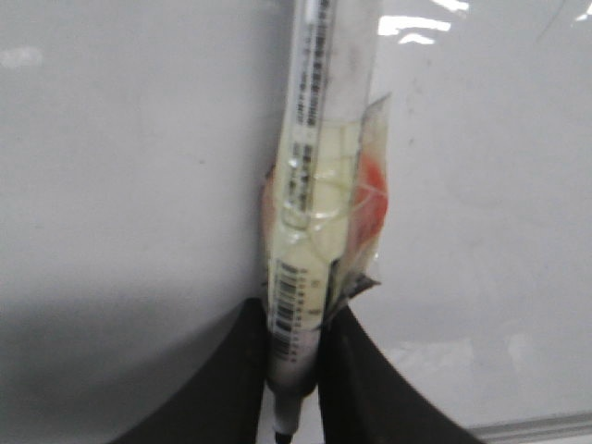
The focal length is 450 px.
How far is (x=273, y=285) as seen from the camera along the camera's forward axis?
0.311ft

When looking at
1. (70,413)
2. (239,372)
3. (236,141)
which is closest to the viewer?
(239,372)

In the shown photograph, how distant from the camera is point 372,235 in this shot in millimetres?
103

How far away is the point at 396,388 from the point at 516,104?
73 mm

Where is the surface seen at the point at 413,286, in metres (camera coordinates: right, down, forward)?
(0.032, 0.023, 0.125)

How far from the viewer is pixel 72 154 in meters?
0.104

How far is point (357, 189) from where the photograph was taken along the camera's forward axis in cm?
9.5

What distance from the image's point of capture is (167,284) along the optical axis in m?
0.117

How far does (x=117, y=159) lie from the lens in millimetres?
105

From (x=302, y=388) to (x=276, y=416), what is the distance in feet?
0.044

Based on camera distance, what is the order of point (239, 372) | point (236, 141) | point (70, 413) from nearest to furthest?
point (239, 372)
point (236, 141)
point (70, 413)

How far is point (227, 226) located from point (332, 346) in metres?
0.039

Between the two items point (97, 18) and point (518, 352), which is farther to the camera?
point (518, 352)

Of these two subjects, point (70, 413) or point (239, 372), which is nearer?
point (239, 372)

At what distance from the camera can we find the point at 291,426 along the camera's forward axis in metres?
0.111

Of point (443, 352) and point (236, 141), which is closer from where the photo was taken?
point (236, 141)

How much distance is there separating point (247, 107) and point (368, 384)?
0.063m

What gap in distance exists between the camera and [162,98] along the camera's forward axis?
0.101 meters

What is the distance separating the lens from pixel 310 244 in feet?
0.289

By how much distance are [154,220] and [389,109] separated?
2.45 inches

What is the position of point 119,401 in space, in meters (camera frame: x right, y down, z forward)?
(-0.049, 0.055, 0.128)

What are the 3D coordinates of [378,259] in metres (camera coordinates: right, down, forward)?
(0.022, 0.015, 0.121)
